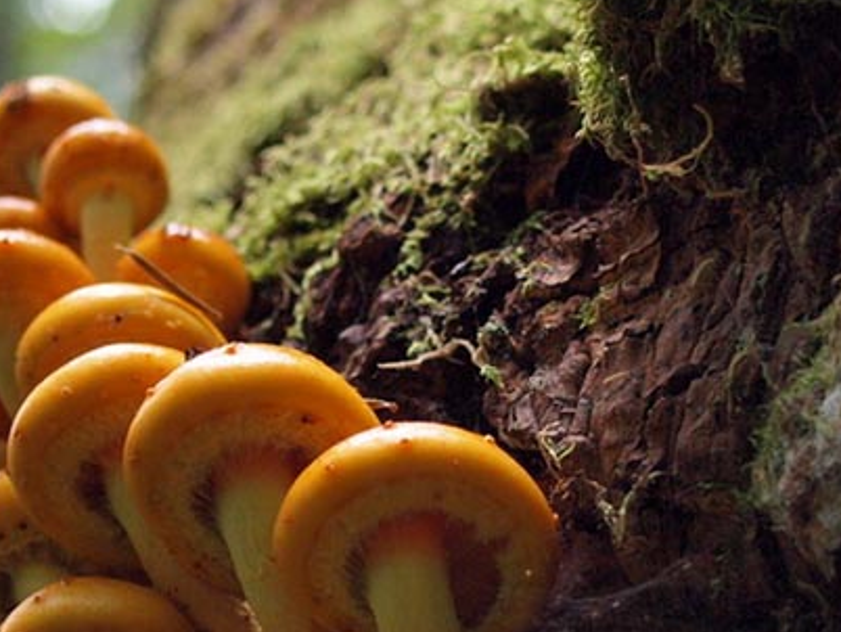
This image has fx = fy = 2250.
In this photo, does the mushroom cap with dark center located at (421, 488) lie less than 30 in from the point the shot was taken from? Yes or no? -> yes
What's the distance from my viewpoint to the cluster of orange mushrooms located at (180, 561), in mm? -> I'd say 346 mm.
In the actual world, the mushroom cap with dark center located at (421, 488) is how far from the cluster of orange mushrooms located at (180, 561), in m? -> About 0.056 m.
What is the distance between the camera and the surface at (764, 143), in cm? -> Its depth is about 34.0 cm.
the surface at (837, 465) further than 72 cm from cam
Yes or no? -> no
